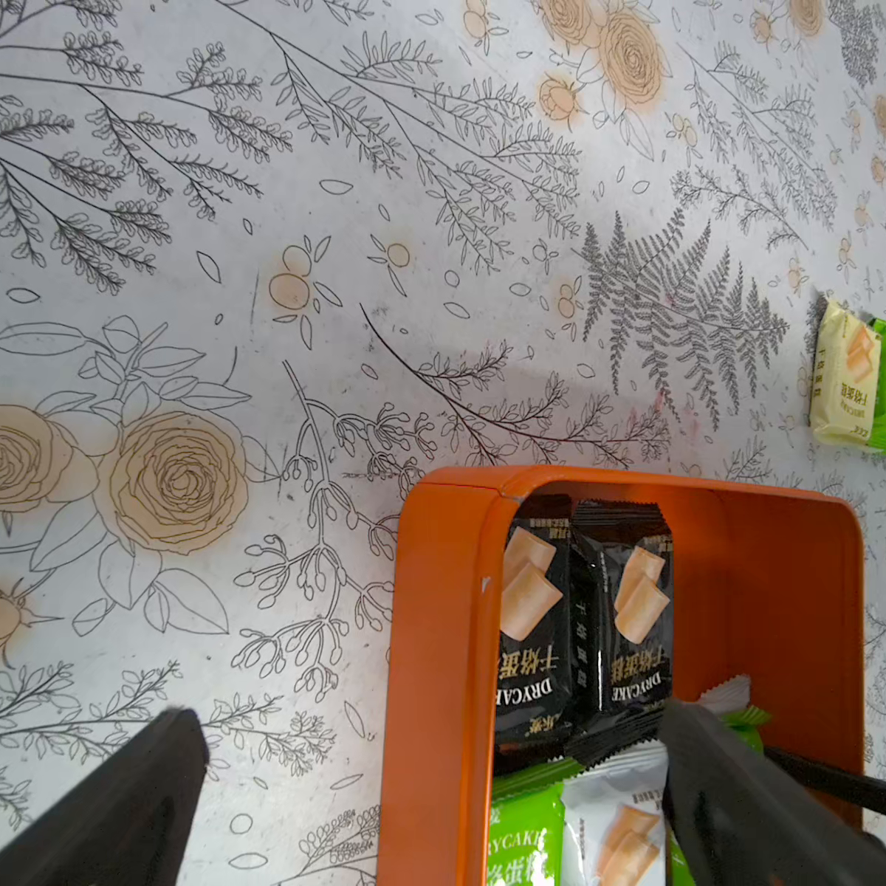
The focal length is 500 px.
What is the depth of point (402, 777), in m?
0.16
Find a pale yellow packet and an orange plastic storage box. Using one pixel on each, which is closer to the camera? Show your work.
Pale yellow packet: at (850, 345), depth ≈ 29.2 cm
Orange plastic storage box: at (766, 545), depth ≈ 23.5 cm
Compare the depths: 23.5 < 29.2
Closer to the camera: orange plastic storage box
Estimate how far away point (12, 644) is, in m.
0.13
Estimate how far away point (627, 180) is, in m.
0.23
